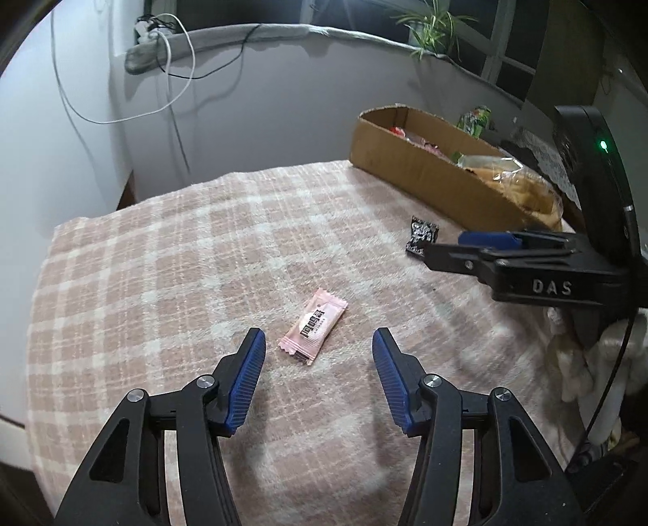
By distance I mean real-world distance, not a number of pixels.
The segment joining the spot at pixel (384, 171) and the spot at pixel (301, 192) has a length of 0.096 meters.
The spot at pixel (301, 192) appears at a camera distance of 0.228 meters.
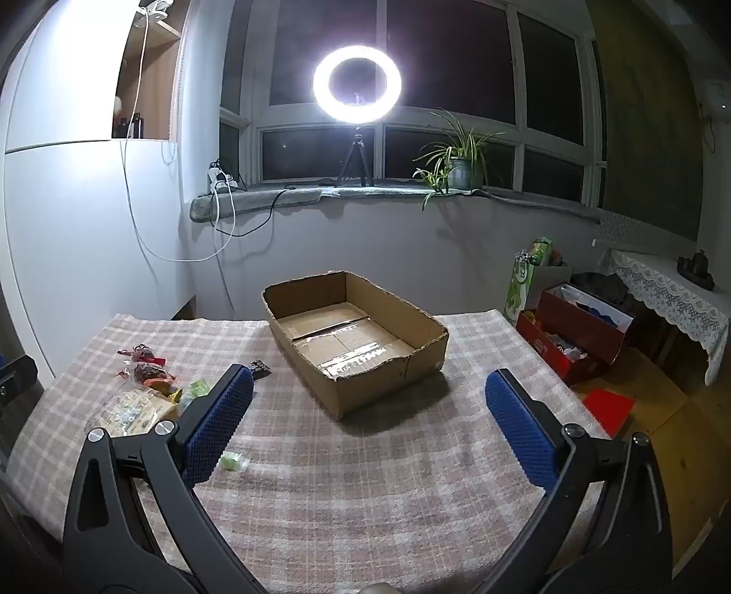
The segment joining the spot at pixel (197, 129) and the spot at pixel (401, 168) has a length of 1.061 meters.
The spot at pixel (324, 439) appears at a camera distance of 0.248 meters.
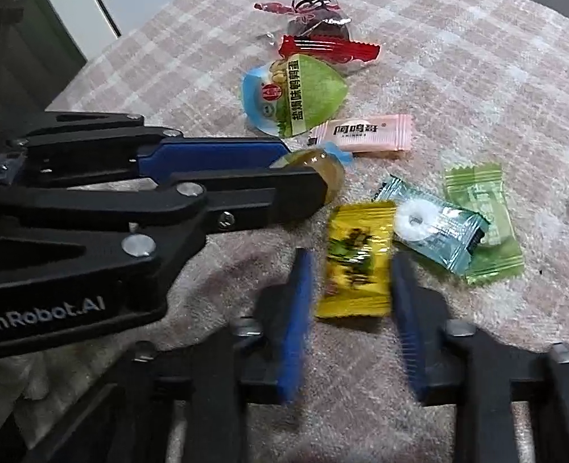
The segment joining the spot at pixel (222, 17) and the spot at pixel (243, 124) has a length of 0.122 meters.
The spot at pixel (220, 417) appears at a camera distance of 0.060 meters.
